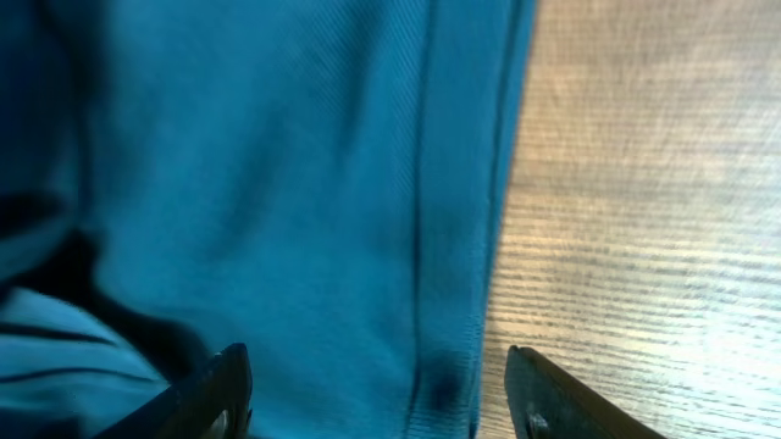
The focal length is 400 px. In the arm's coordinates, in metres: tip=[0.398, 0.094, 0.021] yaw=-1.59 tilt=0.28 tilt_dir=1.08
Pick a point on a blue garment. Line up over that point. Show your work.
Blue garment: at (277, 151)
Where the gripper would land: (413, 298)
Gap right in the image ~ -0.045 m
Gap up in the image ~ 0.044 m
Image right, in the arm's axes = (cos(yaw), sin(yaw)) = (cos(-1.59), sin(-1.59)) = (-0.019, -1.000)
Image up, in the arm's axes = (-sin(yaw), cos(yaw)) = (1.000, -0.019)
Move = gap right * image right + gap up * image up = -0.045 * (-0.019, -1.000) + 0.044 * (1.000, -0.019) = (0.045, 0.044) m
Target = tip + move = (0.398, 0.094) + (0.045, 0.044) = (0.443, 0.138) m
Distance to move = sqrt(0.045**2 + 0.044**2) = 0.063 m
Lined up already (within 0.02 m)? 0.063 >= 0.02, so no
